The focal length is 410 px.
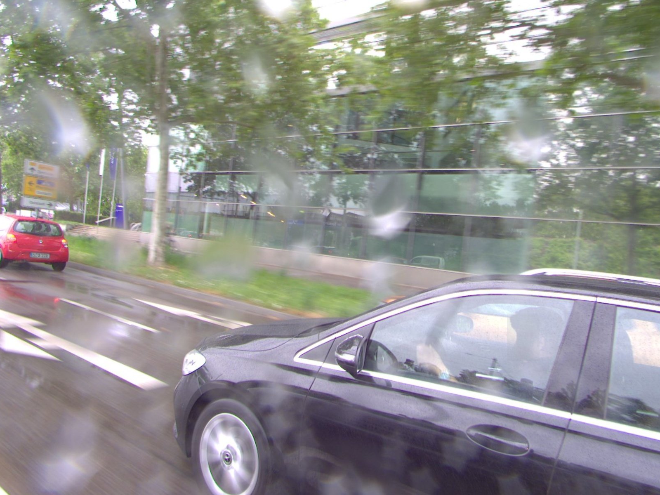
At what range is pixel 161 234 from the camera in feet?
49.4

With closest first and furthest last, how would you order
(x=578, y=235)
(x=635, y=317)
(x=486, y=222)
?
(x=635, y=317)
(x=578, y=235)
(x=486, y=222)

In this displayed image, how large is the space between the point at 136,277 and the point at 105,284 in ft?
4.52

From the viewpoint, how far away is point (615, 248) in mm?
14541

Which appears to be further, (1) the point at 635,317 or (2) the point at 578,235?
(2) the point at 578,235

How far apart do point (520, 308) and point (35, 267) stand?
587 inches

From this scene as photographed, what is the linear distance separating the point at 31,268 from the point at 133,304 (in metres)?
6.12

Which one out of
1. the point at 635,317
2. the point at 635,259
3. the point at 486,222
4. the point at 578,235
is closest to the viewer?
the point at 635,317

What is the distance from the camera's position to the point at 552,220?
15.8 meters

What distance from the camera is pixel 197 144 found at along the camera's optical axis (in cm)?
2029

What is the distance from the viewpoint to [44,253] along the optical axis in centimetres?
1178

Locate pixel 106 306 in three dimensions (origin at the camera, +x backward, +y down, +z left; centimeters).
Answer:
(-803, 109, 428)

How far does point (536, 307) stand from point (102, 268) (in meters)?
14.6

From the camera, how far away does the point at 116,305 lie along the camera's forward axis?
27.2ft

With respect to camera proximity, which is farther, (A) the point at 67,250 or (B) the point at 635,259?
(B) the point at 635,259

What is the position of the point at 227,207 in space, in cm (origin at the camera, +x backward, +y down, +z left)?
(-2678, -249, 658)

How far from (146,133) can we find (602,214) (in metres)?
20.8

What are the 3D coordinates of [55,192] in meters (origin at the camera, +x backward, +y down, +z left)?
(-21.81, -2.72, 14.11)

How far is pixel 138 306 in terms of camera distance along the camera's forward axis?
8.37m

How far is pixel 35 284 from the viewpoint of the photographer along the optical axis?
964cm

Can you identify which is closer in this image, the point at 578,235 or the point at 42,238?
the point at 42,238

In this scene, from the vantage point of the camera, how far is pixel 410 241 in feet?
62.9

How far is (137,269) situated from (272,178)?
898 inches
